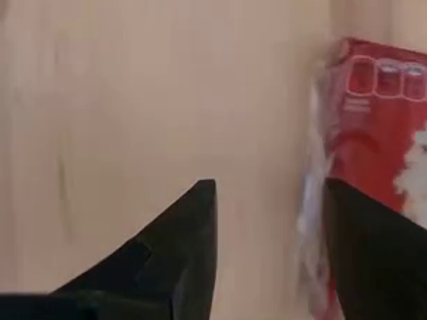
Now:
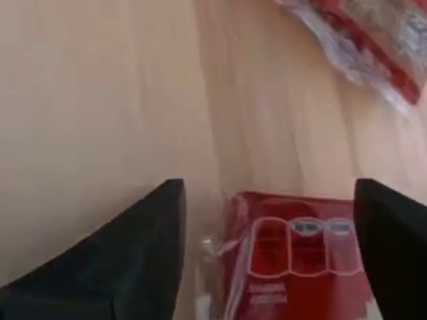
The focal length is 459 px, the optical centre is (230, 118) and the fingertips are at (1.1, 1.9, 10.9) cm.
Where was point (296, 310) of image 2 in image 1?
[375, 119]
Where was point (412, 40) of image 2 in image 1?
out of view
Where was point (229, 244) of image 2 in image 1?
[334, 69]
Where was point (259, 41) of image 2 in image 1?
out of view
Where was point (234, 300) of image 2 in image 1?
[334, 105]
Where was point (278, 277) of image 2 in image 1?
[365, 96]
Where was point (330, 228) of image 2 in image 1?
[406, 69]
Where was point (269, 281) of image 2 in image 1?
[359, 97]
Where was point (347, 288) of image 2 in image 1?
[413, 109]
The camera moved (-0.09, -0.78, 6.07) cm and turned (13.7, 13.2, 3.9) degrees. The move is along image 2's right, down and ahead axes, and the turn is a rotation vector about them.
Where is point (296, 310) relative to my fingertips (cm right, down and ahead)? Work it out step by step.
In image 1: (375, 119)
Lens distortion: small
With the camera's turn undone = (375, 119) rotated by (-13.7, -13.2, -3.9) degrees = (270, 223)
Shift in y = 223 - 310 = -87 px
Pixels from centre = 223 - 118 = 105 px
Depth = (focal length * move down - pixels from centre * move ahead) / shift = (459 * (-0.78) - 105 * 6.07) / (-87) = (-358.02 - 637.35) / (-87) = -995.37 / (-87) = 11.4 cm
Right of the camera = (x - centre x) * depth / focal length = (296 - 230) * 11.4 / 459 = 1.6 cm
Down from the camera = (y - centre y) * depth / focal length = (310 - 118) * 11.4 / 459 = 4.8 cm
From the fingertips = (right, down, depth) - fingertips = (1.6, 4.8, 11.4) - (1.1, 1.9, 10.9) = (0.5, 2.9, 0.5) cm
Between the fingers? no
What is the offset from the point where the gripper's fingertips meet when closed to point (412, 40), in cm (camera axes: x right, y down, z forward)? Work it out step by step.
In image 1: out of view, so can't triangulate
Depth ~ 15.2 cm
Right of the camera = (x - centre x) * depth / focal length = (412 - 230) * 15.2 / 459 = 6.0 cm
Down from the camera = (y - centre y) * depth / focal length = (40 - 118) * 15.2 / 459 = -2.6 cm
From the fingertips = (right, down, depth) - fingertips = (6.0, -2.6, 15.2) - (1.1, 1.9, 10.9) = (4.9, -4.5, 4.3) cm
Between the fingers? no
